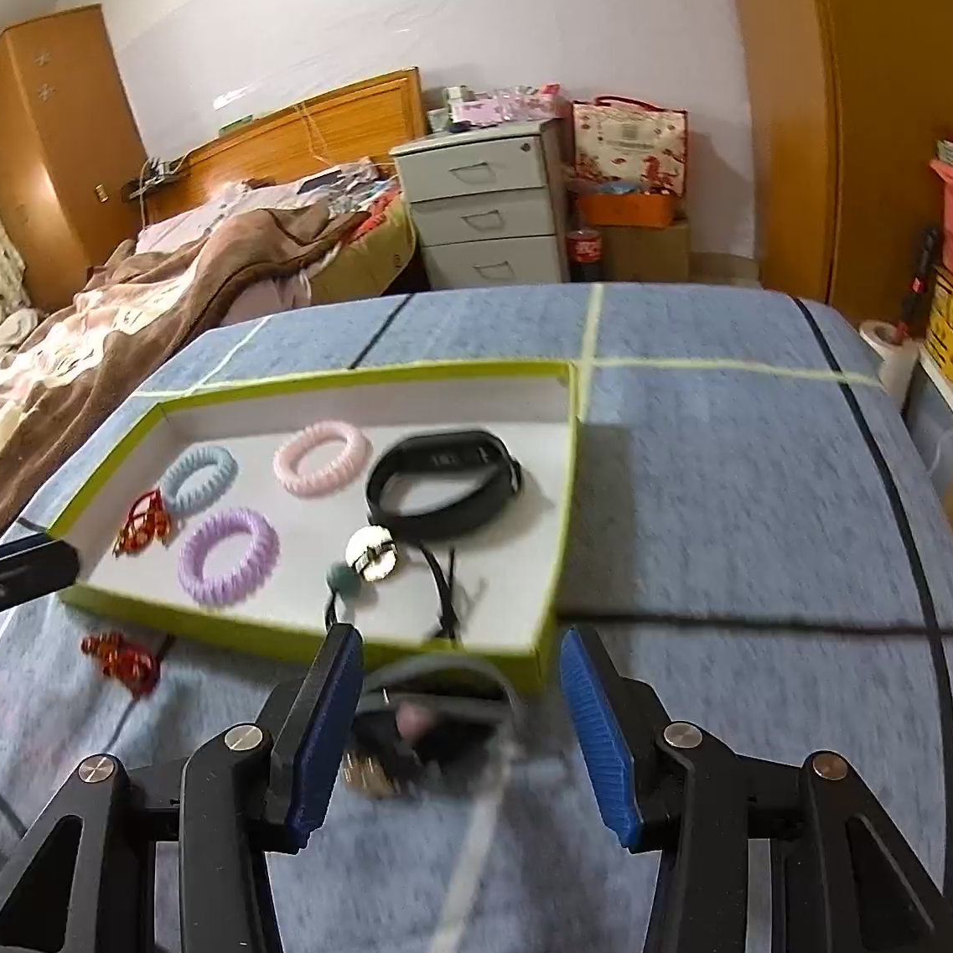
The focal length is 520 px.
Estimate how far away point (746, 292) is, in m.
0.314
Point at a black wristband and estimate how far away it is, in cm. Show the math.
Position in the image: (459, 450)
Endpoints: (366, 497), (521, 475)
Size in pixels = √((521 − 366)² + (497 − 475)²) = 157 px
True size ≈ 6.7 cm
Distance = focal length × true size / size in pixels = 520 × 6.7 / 157 = 22.2 cm
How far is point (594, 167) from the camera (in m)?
1.239
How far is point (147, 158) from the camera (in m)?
1.696
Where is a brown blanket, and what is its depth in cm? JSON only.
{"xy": [31, 442], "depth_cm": 56.4}
